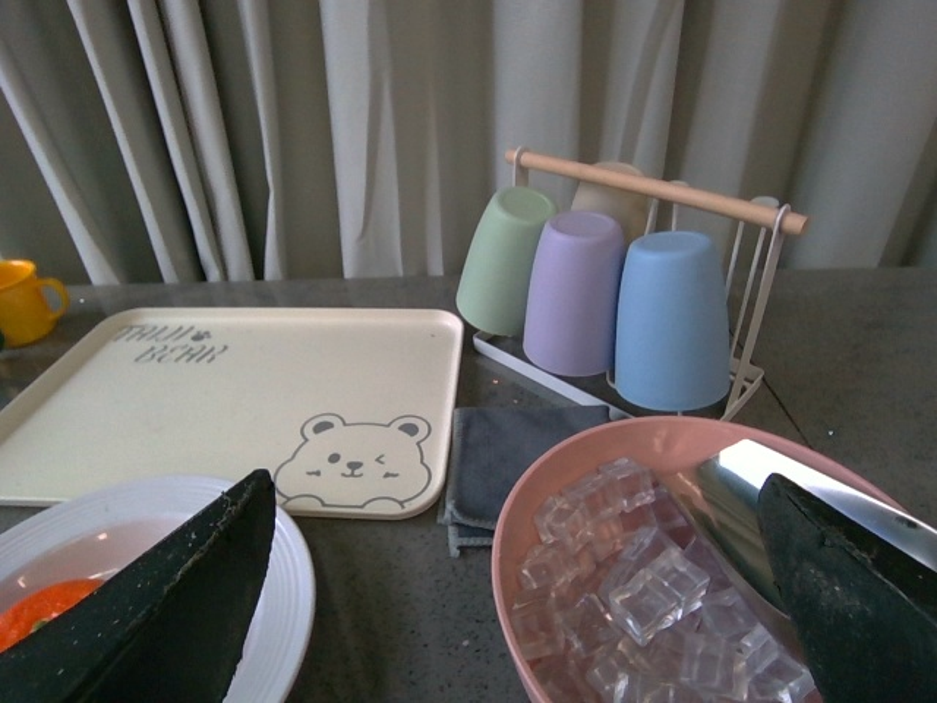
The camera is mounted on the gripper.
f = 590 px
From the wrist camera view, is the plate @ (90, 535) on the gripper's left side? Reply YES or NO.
YES

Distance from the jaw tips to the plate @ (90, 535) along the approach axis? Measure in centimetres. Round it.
18 cm

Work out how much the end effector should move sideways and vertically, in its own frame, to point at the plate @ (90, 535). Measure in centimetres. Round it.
left 24 cm, down 20 cm

